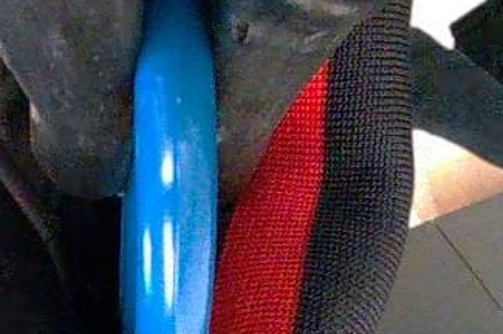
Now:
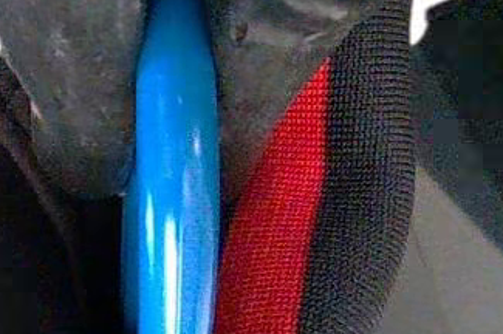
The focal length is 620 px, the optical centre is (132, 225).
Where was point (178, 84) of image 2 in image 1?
moved
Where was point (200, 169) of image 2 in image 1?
moved
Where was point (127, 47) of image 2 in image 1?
on the gripper
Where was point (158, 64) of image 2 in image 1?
moved
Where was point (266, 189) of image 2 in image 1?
moved
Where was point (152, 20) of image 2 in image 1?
on the gripper
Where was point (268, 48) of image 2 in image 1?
on the gripper
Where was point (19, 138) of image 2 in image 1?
on the gripper
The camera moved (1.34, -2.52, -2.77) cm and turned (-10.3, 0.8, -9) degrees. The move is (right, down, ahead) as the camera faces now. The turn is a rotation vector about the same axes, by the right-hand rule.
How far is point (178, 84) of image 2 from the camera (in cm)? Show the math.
Match in image 1: it moved, so can't triangulate
Depth ≈ 6.1 cm
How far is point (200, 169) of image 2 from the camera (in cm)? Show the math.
Match in image 1: it moved, so can't triangulate
Depth ≈ 6.3 cm
